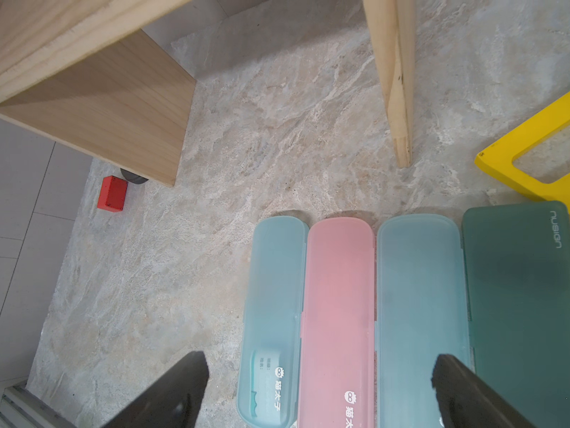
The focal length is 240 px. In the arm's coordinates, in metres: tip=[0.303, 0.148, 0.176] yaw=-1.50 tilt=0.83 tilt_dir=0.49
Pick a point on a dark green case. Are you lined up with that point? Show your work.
Dark green case: at (529, 330)
Spot straight below the gripper: (387, 325)
Gap right in the picture ~ 0.108 m
Gap up in the picture ~ 0.002 m
Picture right, in the arm's axes = (cos(yaw), sin(yaw)) = (cos(-1.50), sin(-1.50)) = (0.071, -0.997)
Picture up, in the arm's axes = (-sin(yaw), cos(yaw)) = (0.997, 0.071)
Move = gap right * picture right + gap up * picture up = 0.108 * (0.071, -0.997) + 0.002 * (0.997, 0.071) = (0.010, -0.108) m
New position = tip + move = (0.303, 0.148) + (0.010, -0.108) = (0.313, 0.040) m
Length of the move = sqrt(0.010**2 + (-0.108)**2) = 0.108 m
Lined up (within 0.02 m)? 0.108 >= 0.02, so no
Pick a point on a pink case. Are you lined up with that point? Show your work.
Pink case: at (337, 317)
Spot straight below the gripper: (387, 325)
Gap right in the picture ~ -0.053 m
Gap up in the picture ~ 0.006 m
Picture right, in the arm's axes = (cos(yaw), sin(yaw)) = (cos(-1.50), sin(-1.50)) = (0.071, -0.997)
Picture up, in the arm's axes = (-sin(yaw), cos(yaw)) = (0.997, 0.071)
Move = gap right * picture right + gap up * picture up = -0.053 * (0.071, -0.997) + 0.006 * (0.997, 0.071) = (0.002, 0.053) m
New position = tip + move = (0.303, 0.148) + (0.002, 0.053) = (0.305, 0.201) m
Length of the move = sqrt(0.002**2 + 0.053**2) = 0.053 m
Lined up (within 0.02 m)? 0.053 >= 0.02, so no
